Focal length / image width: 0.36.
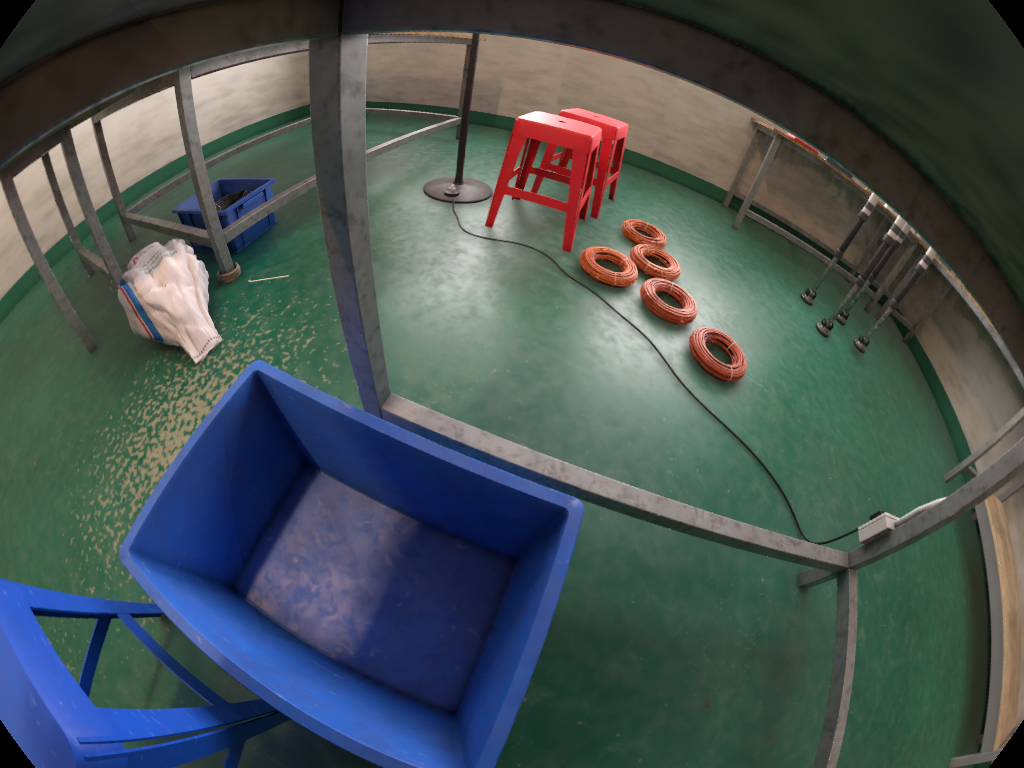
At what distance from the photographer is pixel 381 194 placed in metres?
1.45

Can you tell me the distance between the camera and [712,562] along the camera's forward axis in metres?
0.67

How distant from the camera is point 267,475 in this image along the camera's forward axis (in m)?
0.55

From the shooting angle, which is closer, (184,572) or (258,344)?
(184,572)

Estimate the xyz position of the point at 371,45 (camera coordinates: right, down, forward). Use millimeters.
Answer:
(-1234, -2972, 2097)

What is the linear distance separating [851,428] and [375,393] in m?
1.64

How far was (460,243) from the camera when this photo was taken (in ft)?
4.10

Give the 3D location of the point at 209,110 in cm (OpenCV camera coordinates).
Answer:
(-235.3, -212.8, 159.4)

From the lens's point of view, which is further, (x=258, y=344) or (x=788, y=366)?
(x=788, y=366)

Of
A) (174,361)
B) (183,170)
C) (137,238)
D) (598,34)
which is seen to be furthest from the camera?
(183,170)

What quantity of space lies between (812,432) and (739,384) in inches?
13.65

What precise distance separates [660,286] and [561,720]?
1292 millimetres

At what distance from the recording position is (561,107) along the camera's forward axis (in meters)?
2.24

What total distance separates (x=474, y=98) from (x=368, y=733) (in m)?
3.42

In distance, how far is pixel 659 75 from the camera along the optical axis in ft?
5.93

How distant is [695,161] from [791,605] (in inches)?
110.79

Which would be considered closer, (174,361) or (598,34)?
(598,34)

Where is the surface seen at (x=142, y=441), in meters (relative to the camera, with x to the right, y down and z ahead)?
(-0.933, 0.145, 0.589)

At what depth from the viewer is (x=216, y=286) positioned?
951 mm

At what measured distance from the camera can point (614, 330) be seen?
1079mm

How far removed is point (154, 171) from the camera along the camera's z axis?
1.43 metres

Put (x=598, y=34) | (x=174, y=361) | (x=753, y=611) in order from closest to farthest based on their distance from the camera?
(x=598, y=34) < (x=753, y=611) < (x=174, y=361)

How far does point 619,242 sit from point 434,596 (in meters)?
1.46
